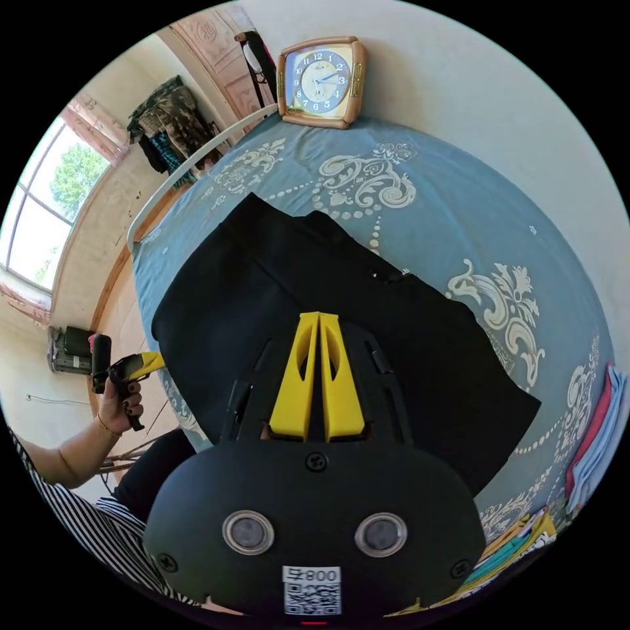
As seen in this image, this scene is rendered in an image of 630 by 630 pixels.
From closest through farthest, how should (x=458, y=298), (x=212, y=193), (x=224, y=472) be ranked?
(x=224, y=472) → (x=458, y=298) → (x=212, y=193)

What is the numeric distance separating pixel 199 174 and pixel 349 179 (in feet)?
5.927

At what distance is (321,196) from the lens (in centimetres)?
31.7

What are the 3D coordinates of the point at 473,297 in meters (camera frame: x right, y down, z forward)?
(0.232, -0.034, 0.213)

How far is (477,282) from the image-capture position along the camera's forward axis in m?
0.214

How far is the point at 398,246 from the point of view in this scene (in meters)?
0.259

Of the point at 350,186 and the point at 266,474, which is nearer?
the point at 266,474

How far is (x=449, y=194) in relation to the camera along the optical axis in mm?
248

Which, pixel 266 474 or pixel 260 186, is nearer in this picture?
pixel 266 474

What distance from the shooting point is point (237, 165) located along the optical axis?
1.421 ft

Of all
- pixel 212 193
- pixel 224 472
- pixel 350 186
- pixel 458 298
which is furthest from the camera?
pixel 212 193

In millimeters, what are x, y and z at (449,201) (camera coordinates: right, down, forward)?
(248, -223, 246)

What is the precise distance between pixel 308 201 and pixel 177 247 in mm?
380

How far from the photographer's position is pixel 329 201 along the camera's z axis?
1.014ft

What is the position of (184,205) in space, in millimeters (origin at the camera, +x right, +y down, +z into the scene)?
(-452, -391, 454)

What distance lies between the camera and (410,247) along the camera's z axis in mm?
253

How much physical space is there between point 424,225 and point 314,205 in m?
0.205

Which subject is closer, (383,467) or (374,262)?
(383,467)

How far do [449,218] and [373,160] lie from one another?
220mm

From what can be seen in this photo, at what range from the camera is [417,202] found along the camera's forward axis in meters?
0.264

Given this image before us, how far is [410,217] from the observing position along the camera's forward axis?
0.860 ft

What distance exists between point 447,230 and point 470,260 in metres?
0.064

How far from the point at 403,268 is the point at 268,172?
16.64 inches
